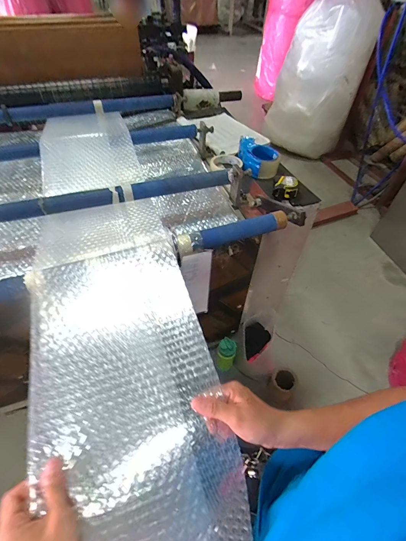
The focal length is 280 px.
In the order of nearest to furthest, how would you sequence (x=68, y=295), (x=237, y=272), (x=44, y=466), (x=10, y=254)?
(x=44, y=466), (x=68, y=295), (x=10, y=254), (x=237, y=272)

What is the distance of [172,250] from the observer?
1.558ft

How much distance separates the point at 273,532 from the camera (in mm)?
316

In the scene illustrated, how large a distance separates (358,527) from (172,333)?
0.879ft

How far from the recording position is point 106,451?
0.316 metres

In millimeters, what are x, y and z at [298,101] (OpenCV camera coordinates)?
(715, -1263, 2090)

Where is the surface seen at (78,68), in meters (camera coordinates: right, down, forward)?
(-0.486, -0.790, 1.096)

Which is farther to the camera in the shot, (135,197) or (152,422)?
(135,197)

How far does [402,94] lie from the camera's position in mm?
2161

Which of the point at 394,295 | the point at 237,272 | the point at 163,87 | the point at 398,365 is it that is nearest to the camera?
the point at 237,272

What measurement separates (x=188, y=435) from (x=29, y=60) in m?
1.352

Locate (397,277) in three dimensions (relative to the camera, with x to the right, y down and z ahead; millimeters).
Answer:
(1124, 43, 1618)

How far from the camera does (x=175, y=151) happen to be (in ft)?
2.903

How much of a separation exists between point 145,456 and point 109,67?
131.3 cm

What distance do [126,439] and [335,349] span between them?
3.873 ft

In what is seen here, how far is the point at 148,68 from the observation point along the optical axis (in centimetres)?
111.9

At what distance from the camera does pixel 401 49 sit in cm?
201.3

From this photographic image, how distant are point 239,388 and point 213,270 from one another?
1.475 ft

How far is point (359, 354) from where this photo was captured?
1.243 m

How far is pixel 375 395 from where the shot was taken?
0.364 metres

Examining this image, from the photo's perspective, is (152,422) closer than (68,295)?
Yes

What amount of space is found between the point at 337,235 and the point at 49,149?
5.558ft

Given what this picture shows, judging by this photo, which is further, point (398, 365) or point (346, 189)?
point (346, 189)
